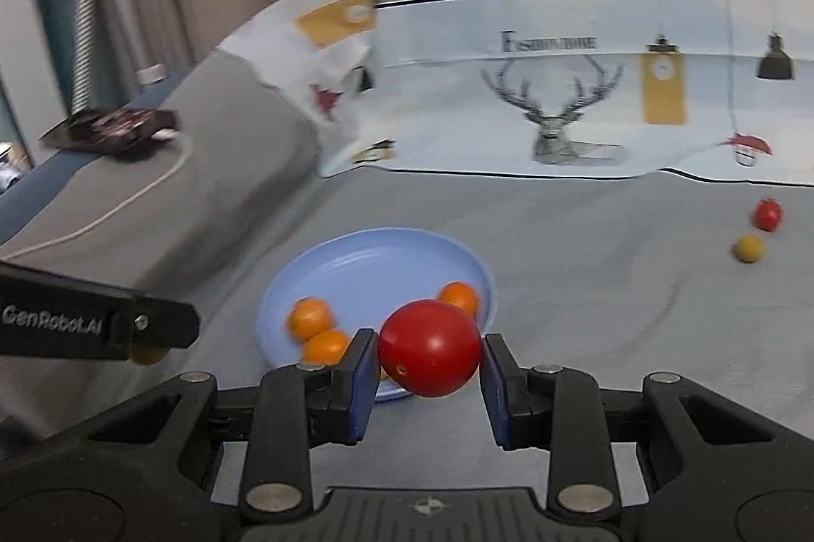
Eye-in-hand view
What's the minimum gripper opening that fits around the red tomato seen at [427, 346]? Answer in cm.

2.6 centimetres

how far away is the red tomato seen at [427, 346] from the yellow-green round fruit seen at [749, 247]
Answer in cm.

42.6 centimetres

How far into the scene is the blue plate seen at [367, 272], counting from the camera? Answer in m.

0.484 metres

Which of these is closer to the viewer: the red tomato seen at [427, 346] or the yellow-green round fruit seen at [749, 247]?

the red tomato

